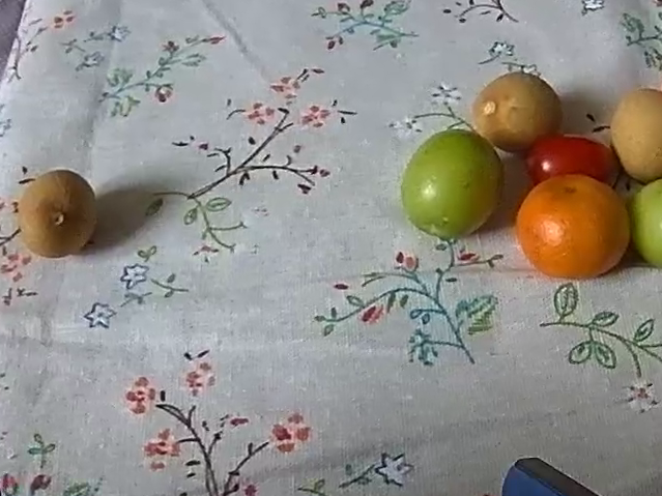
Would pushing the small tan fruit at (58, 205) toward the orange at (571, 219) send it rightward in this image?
yes
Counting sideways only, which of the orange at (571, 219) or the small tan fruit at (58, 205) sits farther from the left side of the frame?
the orange
